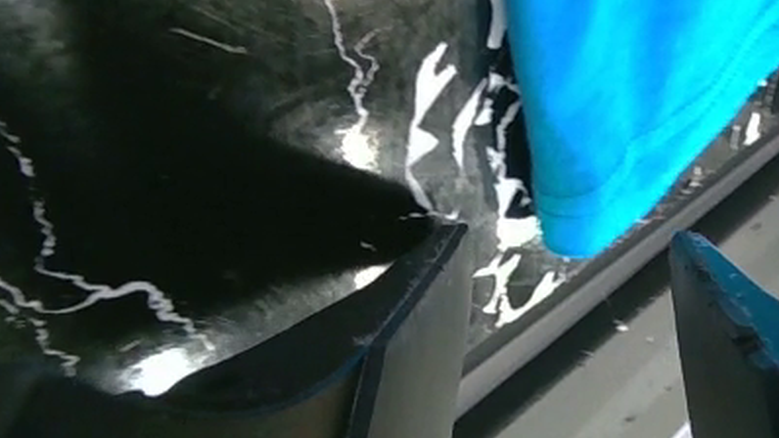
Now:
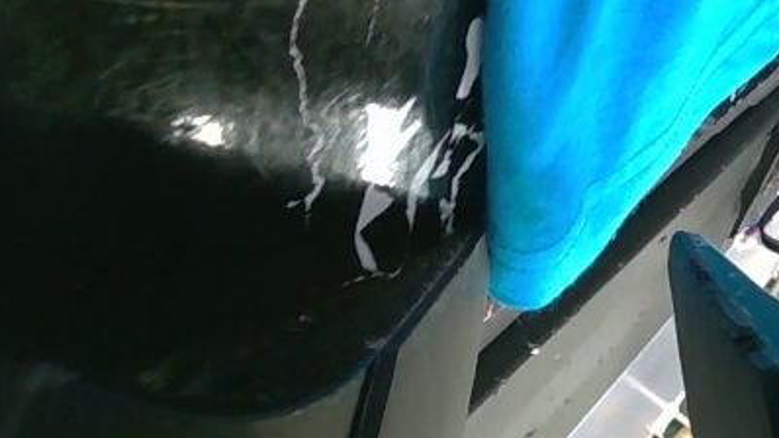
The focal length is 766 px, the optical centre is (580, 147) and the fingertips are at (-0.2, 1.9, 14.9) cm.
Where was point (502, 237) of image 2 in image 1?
[542, 184]
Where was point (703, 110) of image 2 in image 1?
[756, 74]
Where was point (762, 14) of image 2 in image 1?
out of view
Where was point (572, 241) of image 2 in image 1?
[616, 189]
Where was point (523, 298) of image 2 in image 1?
[574, 246]
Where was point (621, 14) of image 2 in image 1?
out of view
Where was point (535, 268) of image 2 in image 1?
[580, 214]
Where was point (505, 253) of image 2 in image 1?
[548, 200]
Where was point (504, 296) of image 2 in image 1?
[555, 245]
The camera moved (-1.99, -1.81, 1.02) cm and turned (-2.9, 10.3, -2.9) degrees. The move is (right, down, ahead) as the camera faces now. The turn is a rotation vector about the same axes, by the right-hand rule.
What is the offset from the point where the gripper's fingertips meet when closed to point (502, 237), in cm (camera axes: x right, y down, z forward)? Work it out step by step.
Same point in image 1: (542, 184)
Lens distortion: small
Without the rotation = (542, 184) rotated by (2.9, -10.3, 2.9) degrees = (400, 140)
Disparity in x = 400 - 502 = -102 px
Pixels from centre = 400 - 580 = -180 px
Depth = (focal length × move right - pixels from centre × move ahead) / disparity = (766 × (-1.99) - (-180) × 1.02) / (-102) = (-1524.34 - (-183.6)) / (-102) = -1340.74 / (-102) = 13.1 cm
Right of the camera = (x - centre x) × depth / focal length = (502 - 580) × 13.1 / 766 = -1.3 cm
Down from the camera = (y - centre y) × depth / focal length = (237 - 147) × 13.1 / 766 = 1.5 cm
Offset = (right, down, depth) - fingertips = (-1.3, 1.5, 13.1) - (-0.2, 1.9, 14.9) = (-1.1, -0.4, -1.8) cm
Between the fingers? maybe
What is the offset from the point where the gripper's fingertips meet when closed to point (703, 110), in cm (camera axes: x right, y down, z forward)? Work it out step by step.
Same point in image 1: (756, 74)
Lens distortion: small
Without the rotation = (756, 74) rotated by (2.9, -10.3, 2.9) degrees = (620, 42)
Disparity in x = 620 - 703 = -83 px
Pixels from centre = 620 - 580 = 40 px
Depth = (focal length × move right - pixels from centre × move ahead) / disparity = (766 × (-1.99) - 40 × 1.02) / (-83) = (-1524.34 - 40.8) / (-83) = -1565.14 / (-83) = 18.9 cm
Right of the camera = (x - centre x) × depth / focal length = (703 - 580) × 18.9 / 766 = 3.0 cm
Down from the camera = (y - centre y) × depth / focal length = (110 - 147) × 18.9 / 766 = -0.9 cm
Offset = (right, down, depth) - fingertips = (3.0, -0.9, 18.9) - (-0.2, 1.9, 14.9) = (3.2, -2.8, 4.0) cm
Between the fingers? no
